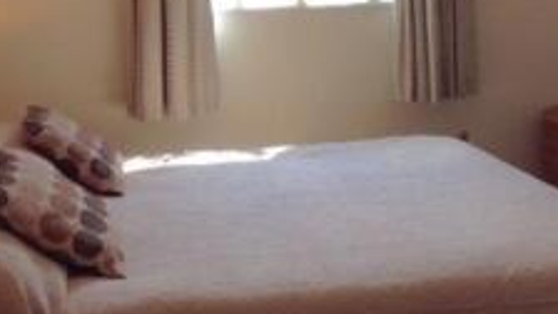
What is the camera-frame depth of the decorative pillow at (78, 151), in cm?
340.6
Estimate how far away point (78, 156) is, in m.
3.342
